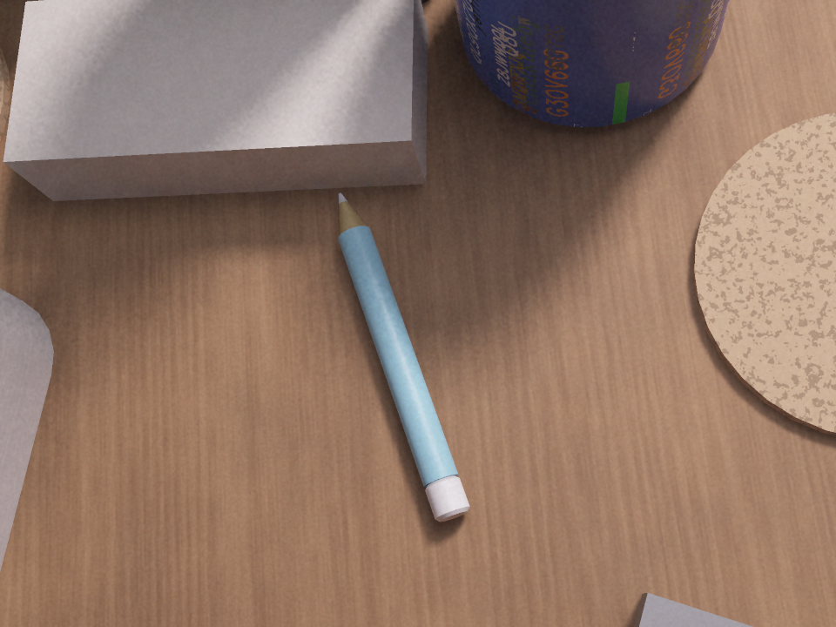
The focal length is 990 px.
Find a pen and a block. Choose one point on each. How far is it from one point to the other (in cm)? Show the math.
Pen: pixel (401, 367), depth ≈ 27.5 cm
Block: pixel (218, 97), depth ≈ 28.4 cm
Offset in the image plane ≈ 9.3 cm
Depth offset = 28.4 - 27.5 = 0.9 cm
Distance = sqrt(offset in the image plane^2 + depth offset^2) = sqrt(9.3^2 + 0.9^2) = 9.3 cm
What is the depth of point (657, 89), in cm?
27.7
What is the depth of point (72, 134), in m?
0.288
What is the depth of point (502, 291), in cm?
28.7
